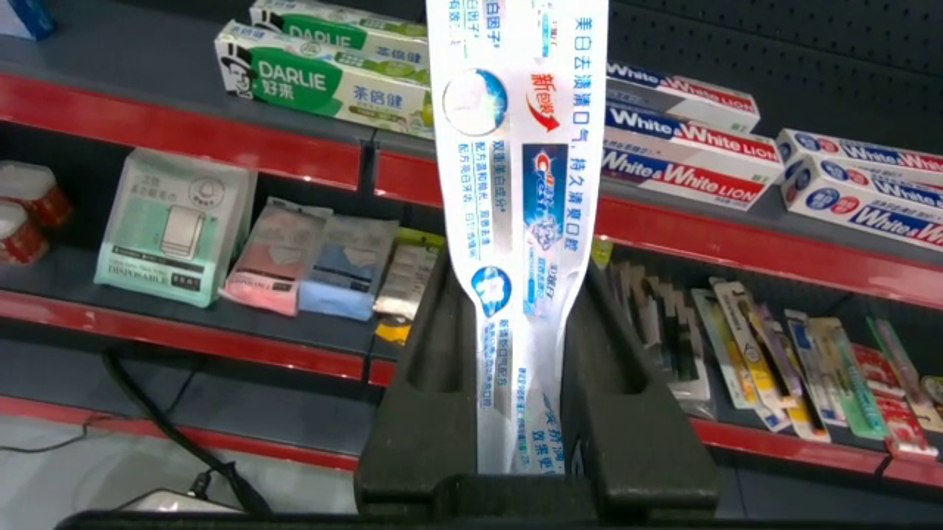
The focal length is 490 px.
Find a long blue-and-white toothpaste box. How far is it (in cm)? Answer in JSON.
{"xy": [865, 198], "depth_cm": 43.8}
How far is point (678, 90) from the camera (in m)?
0.459
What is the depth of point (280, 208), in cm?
85.8
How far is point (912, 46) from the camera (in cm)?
57.3
